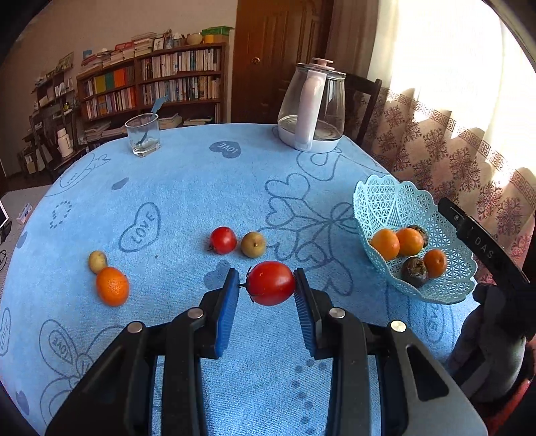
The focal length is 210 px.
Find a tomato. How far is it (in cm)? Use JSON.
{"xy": [270, 283], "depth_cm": 10.8}
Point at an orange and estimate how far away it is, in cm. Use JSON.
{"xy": [112, 283], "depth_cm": 14.5}
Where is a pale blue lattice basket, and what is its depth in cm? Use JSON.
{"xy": [384, 203], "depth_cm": 28.5}
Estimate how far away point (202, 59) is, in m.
1.282
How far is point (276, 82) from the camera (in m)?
1.615
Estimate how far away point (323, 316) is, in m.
0.075
